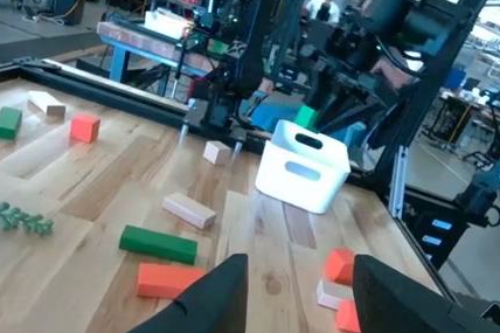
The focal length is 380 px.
Question: If the end effector travels 50 cm straight along where it's pointed, does it stop short of the green bar at column 144, row 241? True or false?
Answer: False

Question: If the end effector travels 20 cm straight along where it's pointed, does it stop short of the plain tan wooden cube at column 180, row 205? True or false?
Answer: True

Question: Checking alignment with the plain tan wooden cube at column 180, row 205: does the arm go left or right?
Answer: left

Question: Do you need to move left to be aligned with the green bar at column 144, row 241? True or false?
Answer: True

